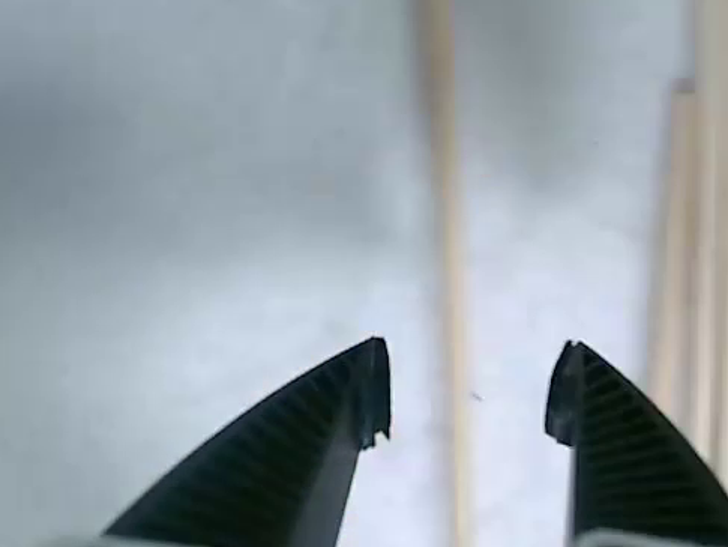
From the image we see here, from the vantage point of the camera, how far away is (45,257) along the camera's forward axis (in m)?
0.187

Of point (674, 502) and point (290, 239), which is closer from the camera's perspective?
point (674, 502)

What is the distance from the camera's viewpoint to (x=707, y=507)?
0.085 metres

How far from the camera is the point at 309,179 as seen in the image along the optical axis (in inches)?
7.32

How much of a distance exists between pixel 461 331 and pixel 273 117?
0.263 feet

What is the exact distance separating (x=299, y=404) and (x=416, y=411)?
0.097m

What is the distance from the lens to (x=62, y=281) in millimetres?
188

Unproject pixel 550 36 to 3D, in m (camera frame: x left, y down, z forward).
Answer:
(-0.050, -0.064, 0.178)

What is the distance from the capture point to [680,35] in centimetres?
17.9

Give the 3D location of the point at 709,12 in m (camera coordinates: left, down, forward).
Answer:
(-0.095, -0.072, 0.177)

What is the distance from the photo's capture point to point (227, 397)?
20.0 cm

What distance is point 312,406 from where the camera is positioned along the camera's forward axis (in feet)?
0.370

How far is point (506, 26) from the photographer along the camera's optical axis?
0.579ft

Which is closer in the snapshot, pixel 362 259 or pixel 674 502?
pixel 674 502

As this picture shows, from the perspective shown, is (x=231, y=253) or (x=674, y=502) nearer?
(x=674, y=502)

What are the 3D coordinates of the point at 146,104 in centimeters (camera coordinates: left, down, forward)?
(5.6, -4.4, 17.9)

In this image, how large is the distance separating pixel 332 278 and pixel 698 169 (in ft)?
0.360

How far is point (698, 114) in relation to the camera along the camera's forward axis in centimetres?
18.4

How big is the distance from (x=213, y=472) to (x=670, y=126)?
0.508 ft

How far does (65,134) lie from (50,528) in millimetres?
112

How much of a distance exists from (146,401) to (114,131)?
75mm
